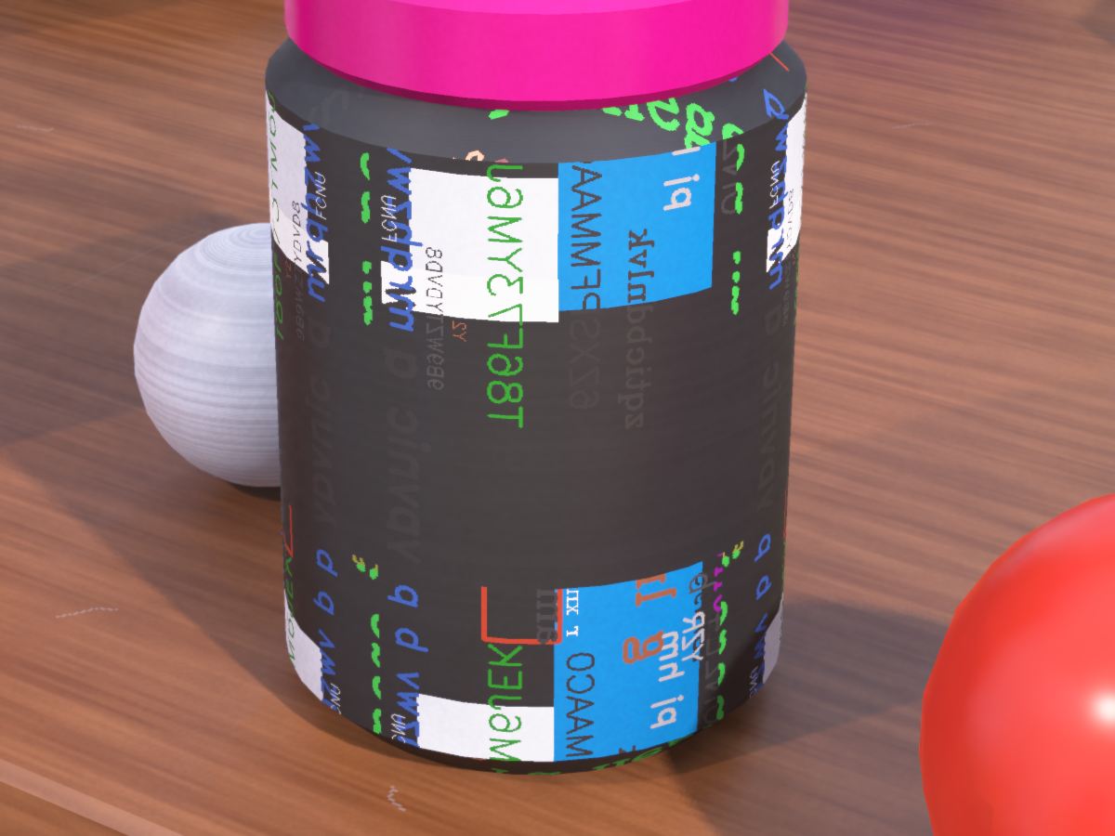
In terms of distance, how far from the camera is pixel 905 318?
0.55 metres

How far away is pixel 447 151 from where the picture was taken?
35.9 cm

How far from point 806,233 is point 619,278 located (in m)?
0.22

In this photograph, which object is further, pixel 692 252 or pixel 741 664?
pixel 741 664

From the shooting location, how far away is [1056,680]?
1.076ft

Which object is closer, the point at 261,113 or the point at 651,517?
the point at 651,517

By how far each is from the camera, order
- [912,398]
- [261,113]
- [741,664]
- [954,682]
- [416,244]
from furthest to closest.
[261,113]
[912,398]
[741,664]
[416,244]
[954,682]

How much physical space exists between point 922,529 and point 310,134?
0.14 metres

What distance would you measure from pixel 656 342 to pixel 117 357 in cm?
18.0

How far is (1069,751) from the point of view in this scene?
0.33 m

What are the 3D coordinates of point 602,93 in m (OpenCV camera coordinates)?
(0.006, -0.040, 0.357)

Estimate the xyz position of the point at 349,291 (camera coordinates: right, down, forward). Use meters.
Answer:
(-0.027, -0.016, 0.374)

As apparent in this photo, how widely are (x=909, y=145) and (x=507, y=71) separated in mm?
286

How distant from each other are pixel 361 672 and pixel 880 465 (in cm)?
12.5

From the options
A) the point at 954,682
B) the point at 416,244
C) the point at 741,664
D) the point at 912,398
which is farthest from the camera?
the point at 912,398

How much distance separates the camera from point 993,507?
476mm

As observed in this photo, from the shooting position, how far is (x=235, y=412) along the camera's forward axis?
457 mm

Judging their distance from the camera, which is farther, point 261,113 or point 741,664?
point 261,113

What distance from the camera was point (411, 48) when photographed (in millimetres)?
358

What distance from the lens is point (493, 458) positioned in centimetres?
37.5

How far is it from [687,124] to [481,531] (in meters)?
0.06

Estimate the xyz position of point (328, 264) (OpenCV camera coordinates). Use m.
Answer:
(-0.029, -0.020, 0.375)

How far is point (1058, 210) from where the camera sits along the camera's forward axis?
595 mm
